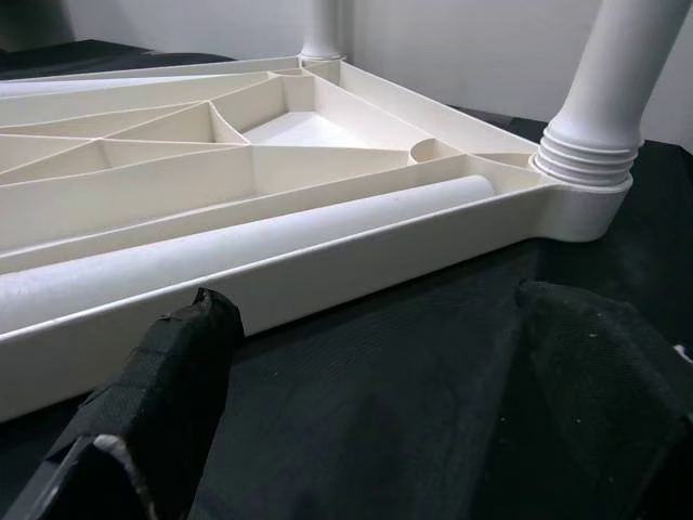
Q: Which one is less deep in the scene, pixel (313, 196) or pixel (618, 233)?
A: pixel (313, 196)
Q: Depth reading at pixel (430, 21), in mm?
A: 459
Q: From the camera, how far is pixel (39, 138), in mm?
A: 266
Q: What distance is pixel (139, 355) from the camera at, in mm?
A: 70
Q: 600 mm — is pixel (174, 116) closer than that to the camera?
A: yep
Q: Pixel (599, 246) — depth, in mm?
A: 253
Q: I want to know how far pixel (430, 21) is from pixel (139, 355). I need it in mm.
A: 482
